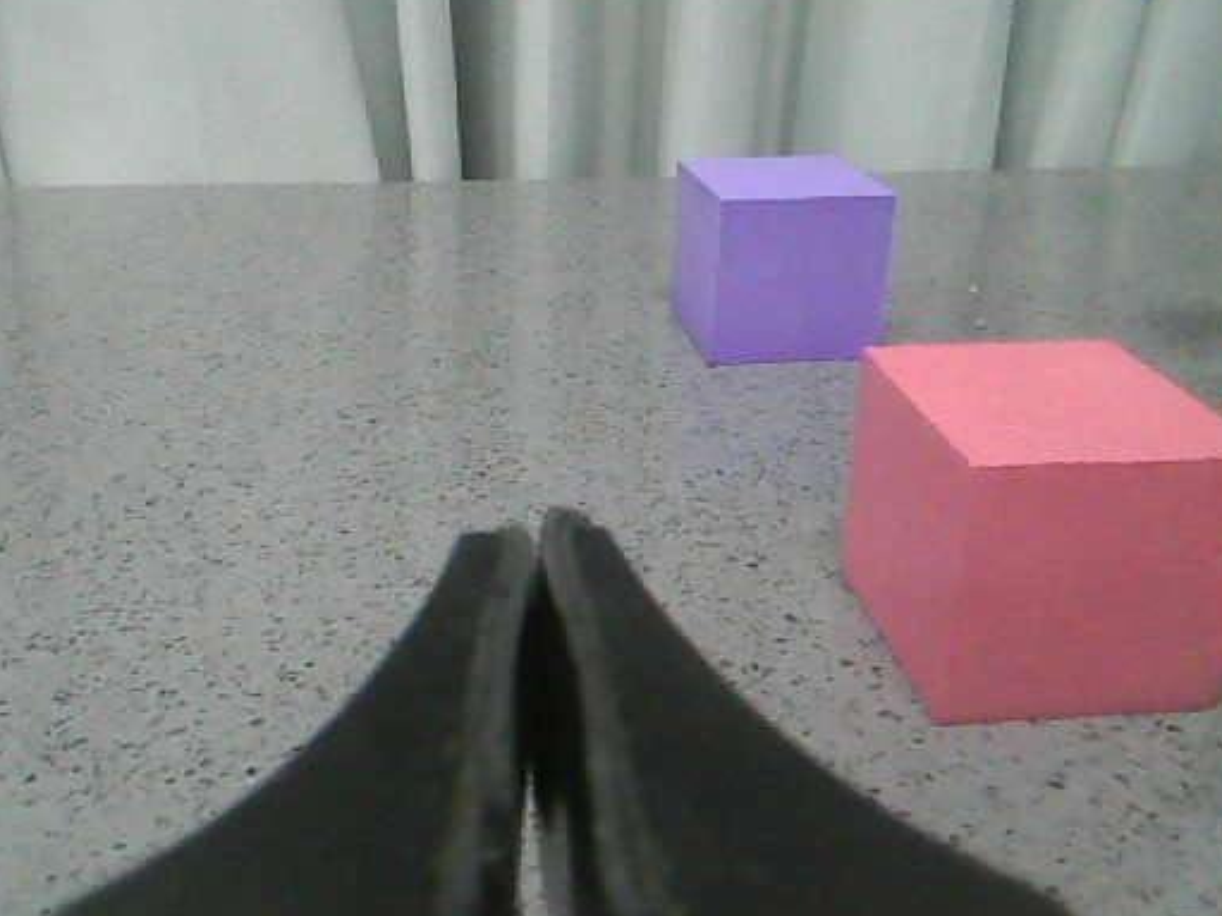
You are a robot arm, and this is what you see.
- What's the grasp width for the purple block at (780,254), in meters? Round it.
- Roughly 0.08 meters
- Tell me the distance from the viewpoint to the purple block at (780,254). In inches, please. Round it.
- Roughly 16 inches
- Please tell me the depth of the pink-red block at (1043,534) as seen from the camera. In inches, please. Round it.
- Roughly 9 inches
